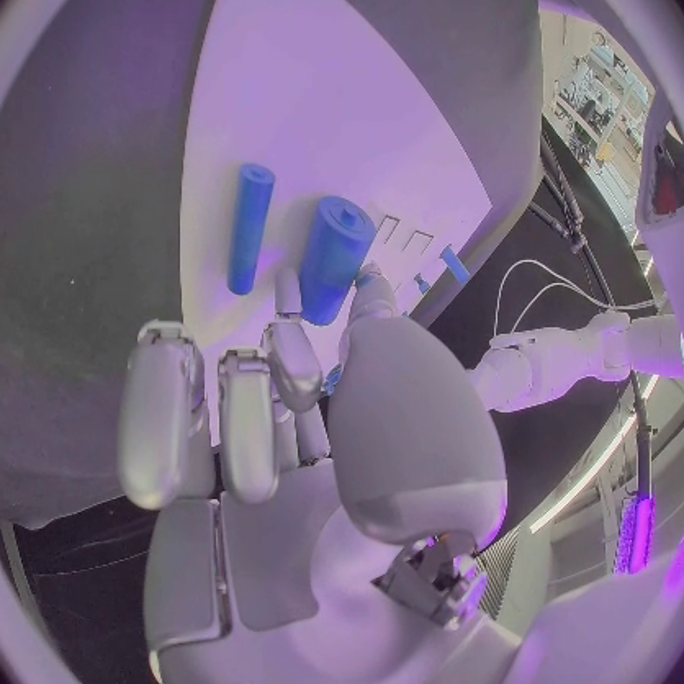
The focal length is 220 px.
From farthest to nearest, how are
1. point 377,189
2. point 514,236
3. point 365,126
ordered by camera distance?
point 514,236
point 377,189
point 365,126

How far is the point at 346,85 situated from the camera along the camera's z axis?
0.07 m

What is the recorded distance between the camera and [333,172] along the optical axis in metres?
0.10

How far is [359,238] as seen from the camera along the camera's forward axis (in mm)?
100

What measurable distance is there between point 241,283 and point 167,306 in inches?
1.74

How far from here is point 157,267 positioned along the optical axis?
3.03 inches

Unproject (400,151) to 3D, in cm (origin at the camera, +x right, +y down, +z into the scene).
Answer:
(3.5, -9.0, 11.0)

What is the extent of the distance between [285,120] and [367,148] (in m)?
0.05

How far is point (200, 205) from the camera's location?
2.77 inches

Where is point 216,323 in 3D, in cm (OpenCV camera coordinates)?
(-7.7, -0.9, 12.3)

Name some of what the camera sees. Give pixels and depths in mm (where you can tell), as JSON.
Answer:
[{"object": "thin blue rod", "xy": [249, 228], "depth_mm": 78}, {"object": "fat blue tube", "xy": [336, 254]}]

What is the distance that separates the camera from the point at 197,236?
3.10 inches

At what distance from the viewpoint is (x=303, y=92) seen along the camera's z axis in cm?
6.2

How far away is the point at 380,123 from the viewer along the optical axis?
89mm

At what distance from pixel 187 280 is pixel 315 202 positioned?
7.2 cm

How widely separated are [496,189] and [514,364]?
0.22m

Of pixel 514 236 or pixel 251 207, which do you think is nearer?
pixel 251 207
